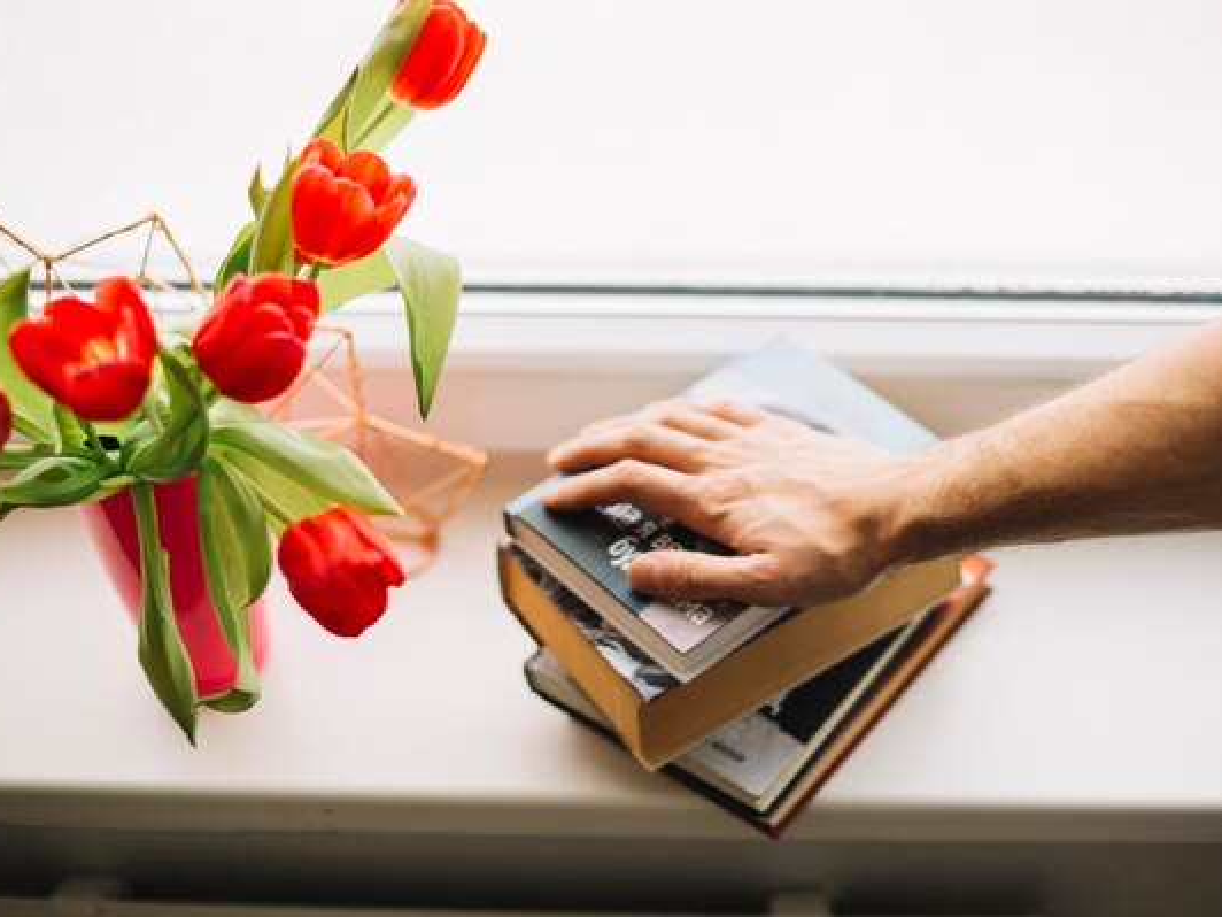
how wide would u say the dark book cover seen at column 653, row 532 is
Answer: 12.6 centimeters
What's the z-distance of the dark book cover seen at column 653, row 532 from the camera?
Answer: 73.9 centimeters
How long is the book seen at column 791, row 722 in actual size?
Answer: 20.2 centimeters
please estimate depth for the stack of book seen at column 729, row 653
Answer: 69.4 centimeters
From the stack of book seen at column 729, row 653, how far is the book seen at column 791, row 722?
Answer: 7.4 centimeters
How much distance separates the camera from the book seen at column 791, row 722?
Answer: 74.6 centimeters
